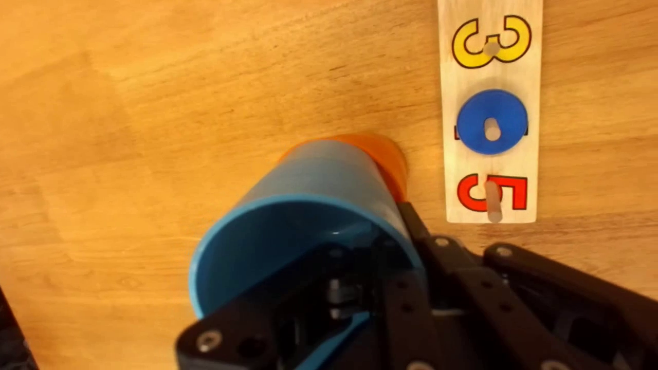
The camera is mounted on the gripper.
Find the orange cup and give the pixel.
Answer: 390,156
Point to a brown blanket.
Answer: I can't answer that: there isn't a brown blanket in the photo.
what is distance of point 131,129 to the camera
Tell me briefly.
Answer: 34.6 cm or so.
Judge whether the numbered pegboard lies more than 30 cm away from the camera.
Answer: No
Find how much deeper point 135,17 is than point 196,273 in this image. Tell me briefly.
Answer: Point 135,17 is farther by 18.0 cm.
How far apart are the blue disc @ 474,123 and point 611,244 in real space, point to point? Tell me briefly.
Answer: It comes to 12.1 cm.
